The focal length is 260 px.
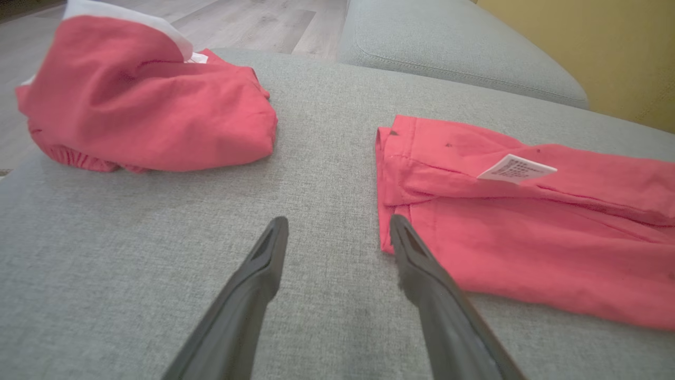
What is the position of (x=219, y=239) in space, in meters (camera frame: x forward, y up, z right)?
(0.141, -0.021, -0.064)

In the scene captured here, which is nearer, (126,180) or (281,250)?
(281,250)

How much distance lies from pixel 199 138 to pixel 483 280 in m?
0.173

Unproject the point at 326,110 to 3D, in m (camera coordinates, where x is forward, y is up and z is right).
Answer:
(0.237, 0.084, -0.010)

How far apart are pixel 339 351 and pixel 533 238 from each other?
130 mm

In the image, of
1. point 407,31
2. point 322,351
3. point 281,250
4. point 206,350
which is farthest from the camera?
point 407,31

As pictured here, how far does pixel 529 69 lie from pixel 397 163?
56.8 centimetres

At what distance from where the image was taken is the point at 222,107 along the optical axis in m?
0.150

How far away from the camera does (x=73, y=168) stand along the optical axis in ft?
0.545

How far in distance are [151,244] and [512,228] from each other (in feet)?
0.677

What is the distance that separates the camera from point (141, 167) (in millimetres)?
150

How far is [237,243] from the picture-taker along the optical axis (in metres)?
0.140

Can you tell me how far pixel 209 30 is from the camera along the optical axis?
1387mm

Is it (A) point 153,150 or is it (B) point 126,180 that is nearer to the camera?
(A) point 153,150

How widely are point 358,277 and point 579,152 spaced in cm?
20.7

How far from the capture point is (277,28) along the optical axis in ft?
5.072

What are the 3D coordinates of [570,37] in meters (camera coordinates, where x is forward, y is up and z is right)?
(0.655, 0.441, 0.626)

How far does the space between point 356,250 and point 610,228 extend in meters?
0.172

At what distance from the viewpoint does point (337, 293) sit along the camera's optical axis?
5.08 inches

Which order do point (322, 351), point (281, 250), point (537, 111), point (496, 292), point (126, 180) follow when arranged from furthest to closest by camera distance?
point (537, 111)
point (126, 180)
point (496, 292)
point (322, 351)
point (281, 250)

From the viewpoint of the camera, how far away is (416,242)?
0.290 ft

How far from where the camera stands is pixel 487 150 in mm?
192

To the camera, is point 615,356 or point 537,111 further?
point 537,111
